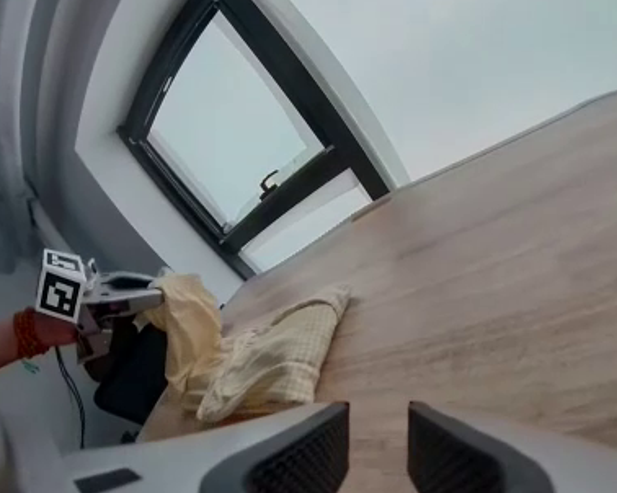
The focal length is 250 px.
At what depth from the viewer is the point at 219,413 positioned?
0.237 m

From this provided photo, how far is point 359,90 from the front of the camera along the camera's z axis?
785mm

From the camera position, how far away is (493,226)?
0.222m

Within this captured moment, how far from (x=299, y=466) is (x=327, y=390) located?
0.529ft

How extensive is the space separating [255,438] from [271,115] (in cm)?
109.6

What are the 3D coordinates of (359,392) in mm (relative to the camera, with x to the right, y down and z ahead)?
(38, 122, 181)

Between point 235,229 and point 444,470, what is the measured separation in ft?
4.400

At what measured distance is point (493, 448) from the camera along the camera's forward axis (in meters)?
0.043

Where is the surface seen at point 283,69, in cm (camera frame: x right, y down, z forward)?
(-11.1, -58.9, 76.9)

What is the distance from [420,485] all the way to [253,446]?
0.079 m

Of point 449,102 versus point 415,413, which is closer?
point 415,413

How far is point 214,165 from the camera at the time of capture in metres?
1.223

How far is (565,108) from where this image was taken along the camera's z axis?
478 mm

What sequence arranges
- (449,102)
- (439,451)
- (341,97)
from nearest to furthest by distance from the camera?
(439,451) < (449,102) < (341,97)

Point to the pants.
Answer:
[260,346]

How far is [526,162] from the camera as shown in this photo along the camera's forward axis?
27.3cm

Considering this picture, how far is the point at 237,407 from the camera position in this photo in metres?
0.234

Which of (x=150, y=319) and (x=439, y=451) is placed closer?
(x=439, y=451)
